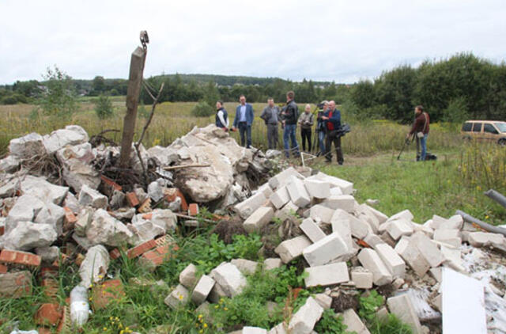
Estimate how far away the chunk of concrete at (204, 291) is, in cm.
328.3
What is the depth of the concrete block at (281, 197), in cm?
451.6
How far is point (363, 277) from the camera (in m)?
3.295
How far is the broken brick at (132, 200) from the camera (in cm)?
461.7
